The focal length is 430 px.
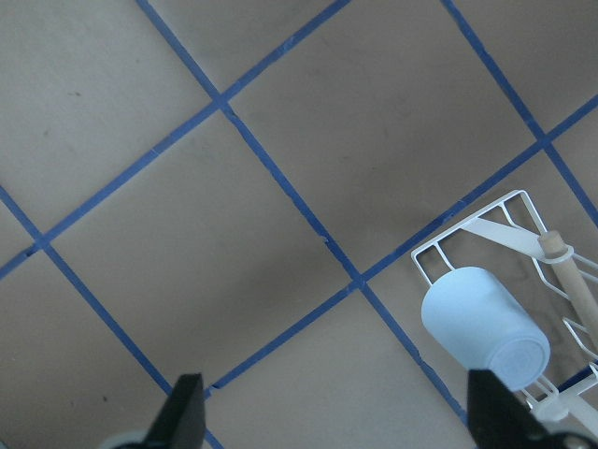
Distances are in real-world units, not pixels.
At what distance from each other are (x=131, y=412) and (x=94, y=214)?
223 millimetres

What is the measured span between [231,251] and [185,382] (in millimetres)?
325

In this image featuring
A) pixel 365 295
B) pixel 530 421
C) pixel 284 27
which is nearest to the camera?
pixel 530 421

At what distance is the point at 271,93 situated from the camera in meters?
0.443

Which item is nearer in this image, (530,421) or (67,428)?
(530,421)

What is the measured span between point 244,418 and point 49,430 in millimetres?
220

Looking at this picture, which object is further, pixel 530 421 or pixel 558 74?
pixel 558 74

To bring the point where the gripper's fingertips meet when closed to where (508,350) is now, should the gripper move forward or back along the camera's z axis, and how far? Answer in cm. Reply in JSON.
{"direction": "forward", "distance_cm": 15.0}

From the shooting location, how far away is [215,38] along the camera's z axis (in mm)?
436

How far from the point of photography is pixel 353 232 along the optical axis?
460 mm

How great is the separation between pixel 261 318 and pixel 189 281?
0.087 metres

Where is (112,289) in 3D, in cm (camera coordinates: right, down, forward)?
(-20.2, 7.0, 46.6)

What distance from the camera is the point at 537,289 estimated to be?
18.43 inches

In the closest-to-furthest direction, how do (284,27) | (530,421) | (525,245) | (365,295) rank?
(530,421) < (525,245) < (284,27) < (365,295)

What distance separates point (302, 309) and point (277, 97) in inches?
8.80

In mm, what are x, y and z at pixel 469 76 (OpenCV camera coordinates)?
(171, -151, 441)

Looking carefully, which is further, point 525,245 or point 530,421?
point 525,245

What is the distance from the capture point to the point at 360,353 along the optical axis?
0.476m

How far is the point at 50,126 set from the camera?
446mm

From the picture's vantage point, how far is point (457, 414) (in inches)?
19.09

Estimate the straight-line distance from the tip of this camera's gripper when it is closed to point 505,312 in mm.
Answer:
216

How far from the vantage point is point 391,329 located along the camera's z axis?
473mm

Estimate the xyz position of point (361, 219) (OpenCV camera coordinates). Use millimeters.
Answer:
(63, -6, 458)

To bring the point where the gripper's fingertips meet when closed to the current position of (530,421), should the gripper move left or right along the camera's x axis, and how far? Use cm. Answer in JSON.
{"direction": "right", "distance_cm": 4.7}

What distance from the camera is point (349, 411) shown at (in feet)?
1.586

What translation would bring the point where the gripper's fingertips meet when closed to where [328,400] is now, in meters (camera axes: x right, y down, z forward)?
(0.019, 0.138, 0.322)

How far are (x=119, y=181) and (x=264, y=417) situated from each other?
0.301 metres
